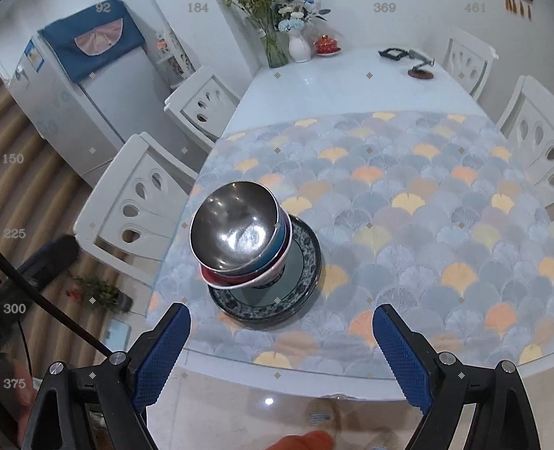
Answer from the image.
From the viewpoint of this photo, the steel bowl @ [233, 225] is 32.4 cm away.
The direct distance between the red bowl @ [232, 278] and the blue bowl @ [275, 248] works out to 6.3 cm.
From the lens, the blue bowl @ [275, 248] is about 28.4 cm away.
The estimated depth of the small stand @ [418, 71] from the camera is 58.0 cm.
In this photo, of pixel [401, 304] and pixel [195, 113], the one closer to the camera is pixel [401, 304].
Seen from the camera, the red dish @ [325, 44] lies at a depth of 85.2 cm.
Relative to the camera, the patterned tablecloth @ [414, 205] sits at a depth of 35.0 cm.
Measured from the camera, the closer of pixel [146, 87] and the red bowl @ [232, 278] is the red bowl @ [232, 278].
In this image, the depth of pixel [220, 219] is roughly 32.5 cm.
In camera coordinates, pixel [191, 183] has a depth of 74.0 cm.
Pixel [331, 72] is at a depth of 77.4 cm.
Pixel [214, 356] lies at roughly 34.4 cm from the camera.
